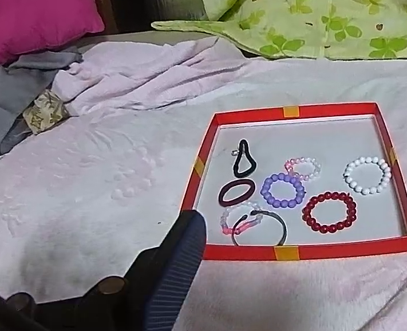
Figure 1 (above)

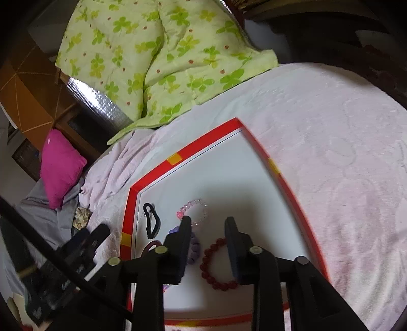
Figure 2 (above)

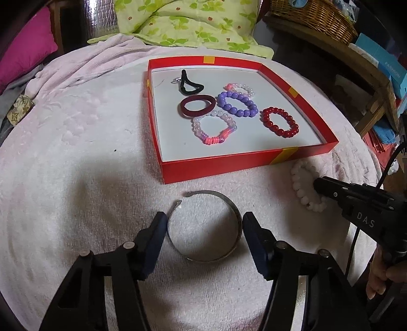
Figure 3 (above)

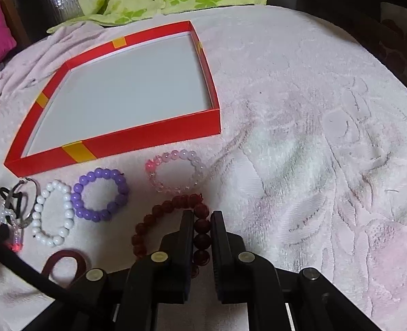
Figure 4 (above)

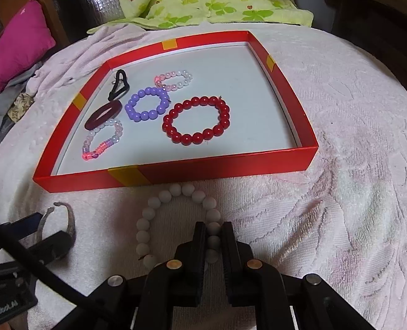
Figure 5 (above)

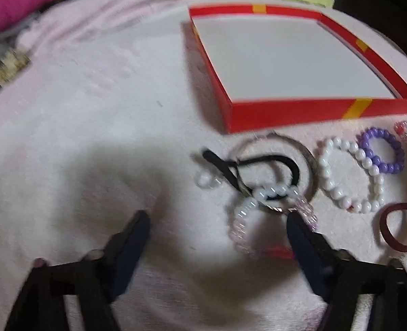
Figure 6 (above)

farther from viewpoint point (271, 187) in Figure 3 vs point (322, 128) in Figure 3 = point (322, 128) in Figure 3
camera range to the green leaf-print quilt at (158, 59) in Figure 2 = 55.0 cm
